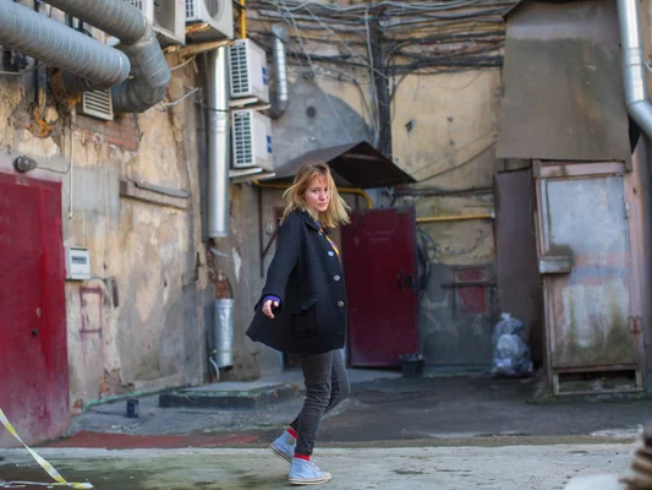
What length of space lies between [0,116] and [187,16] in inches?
104

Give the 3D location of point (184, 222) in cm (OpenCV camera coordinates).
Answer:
(-160, -26, 1000)

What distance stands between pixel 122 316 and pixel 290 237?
470 centimetres

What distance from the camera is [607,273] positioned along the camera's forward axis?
847 cm

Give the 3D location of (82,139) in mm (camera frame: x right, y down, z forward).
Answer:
(-2232, -970, 8119)

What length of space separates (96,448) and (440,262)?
23.1 feet

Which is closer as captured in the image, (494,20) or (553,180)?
(553,180)

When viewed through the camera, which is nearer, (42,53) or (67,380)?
(42,53)

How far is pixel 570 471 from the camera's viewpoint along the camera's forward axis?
427 cm

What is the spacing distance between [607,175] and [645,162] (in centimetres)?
55

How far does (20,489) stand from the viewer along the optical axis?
4.43 m

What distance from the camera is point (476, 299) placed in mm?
12133

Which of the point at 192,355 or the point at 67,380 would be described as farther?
the point at 192,355

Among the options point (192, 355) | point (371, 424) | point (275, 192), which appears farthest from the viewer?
point (275, 192)

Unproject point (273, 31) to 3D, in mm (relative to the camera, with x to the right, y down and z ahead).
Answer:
(-698, -2833, 11732)

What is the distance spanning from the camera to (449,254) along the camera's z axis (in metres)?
12.2

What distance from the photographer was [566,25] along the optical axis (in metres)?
9.00

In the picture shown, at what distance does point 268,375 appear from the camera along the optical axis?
1128 centimetres

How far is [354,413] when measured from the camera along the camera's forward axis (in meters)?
8.30

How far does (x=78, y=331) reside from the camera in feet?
25.8

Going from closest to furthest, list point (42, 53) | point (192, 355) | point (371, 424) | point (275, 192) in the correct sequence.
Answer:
point (42, 53) < point (371, 424) < point (192, 355) < point (275, 192)

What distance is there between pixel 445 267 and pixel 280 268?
825cm

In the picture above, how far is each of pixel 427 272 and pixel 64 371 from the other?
602cm
